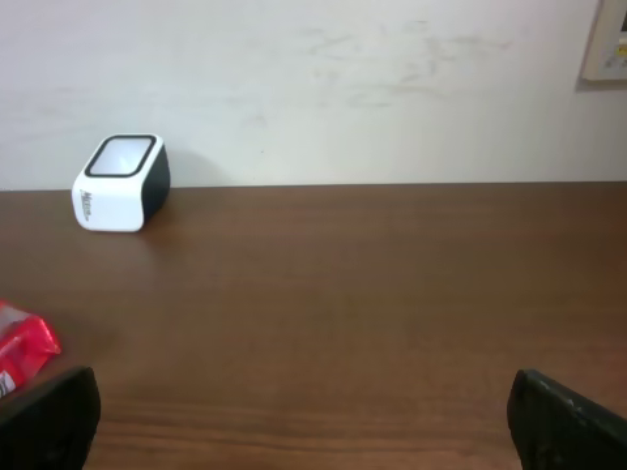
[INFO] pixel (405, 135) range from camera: 0.603 m
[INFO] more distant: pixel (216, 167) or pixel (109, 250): pixel (216, 167)
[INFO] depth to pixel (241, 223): 0.533 m
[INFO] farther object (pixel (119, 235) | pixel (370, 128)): pixel (370, 128)
